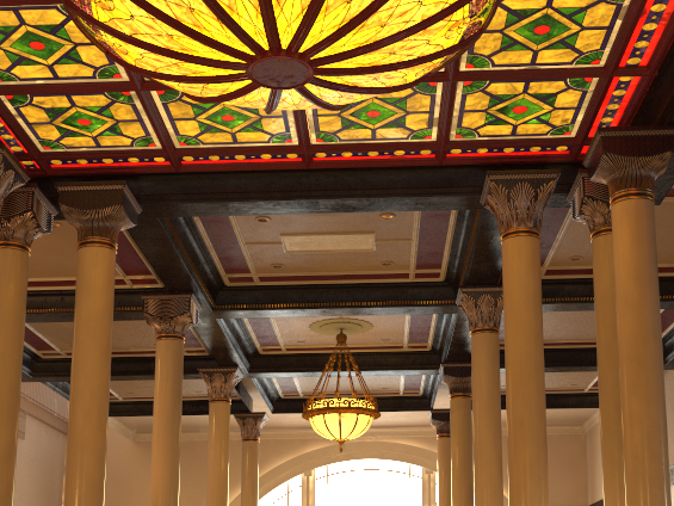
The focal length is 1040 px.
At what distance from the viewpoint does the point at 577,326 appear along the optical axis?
15.8 meters

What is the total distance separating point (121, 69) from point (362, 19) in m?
2.45

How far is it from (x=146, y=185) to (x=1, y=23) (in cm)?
273

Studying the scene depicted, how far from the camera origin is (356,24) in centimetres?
684

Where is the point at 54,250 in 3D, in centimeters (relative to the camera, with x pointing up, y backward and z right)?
(2, -1240, -333)

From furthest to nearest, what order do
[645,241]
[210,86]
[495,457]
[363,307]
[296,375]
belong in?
[296,375], [363,307], [495,457], [645,241], [210,86]

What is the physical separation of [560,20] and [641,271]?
7.00 ft

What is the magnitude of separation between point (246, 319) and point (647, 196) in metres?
7.74

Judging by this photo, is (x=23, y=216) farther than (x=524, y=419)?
Yes

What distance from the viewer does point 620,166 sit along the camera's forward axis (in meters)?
8.79

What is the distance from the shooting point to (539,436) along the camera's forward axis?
894cm

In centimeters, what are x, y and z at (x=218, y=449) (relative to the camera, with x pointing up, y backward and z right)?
(-316, -1650, -185)

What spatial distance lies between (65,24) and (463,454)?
10.6m

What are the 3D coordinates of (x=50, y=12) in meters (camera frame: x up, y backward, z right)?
(1.67, -7.67, -2.04)

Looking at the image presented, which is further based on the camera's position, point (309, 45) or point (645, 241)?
point (645, 241)

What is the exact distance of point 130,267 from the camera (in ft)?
42.8

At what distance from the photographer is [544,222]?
11682 millimetres

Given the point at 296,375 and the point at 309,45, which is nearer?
the point at 309,45

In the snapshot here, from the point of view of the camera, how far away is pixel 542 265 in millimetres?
13082

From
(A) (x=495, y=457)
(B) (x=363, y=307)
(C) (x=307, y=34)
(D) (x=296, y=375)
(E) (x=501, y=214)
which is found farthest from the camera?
(D) (x=296, y=375)

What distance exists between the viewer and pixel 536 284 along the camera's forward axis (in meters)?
9.41

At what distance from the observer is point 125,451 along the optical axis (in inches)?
1001

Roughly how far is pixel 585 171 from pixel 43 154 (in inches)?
195
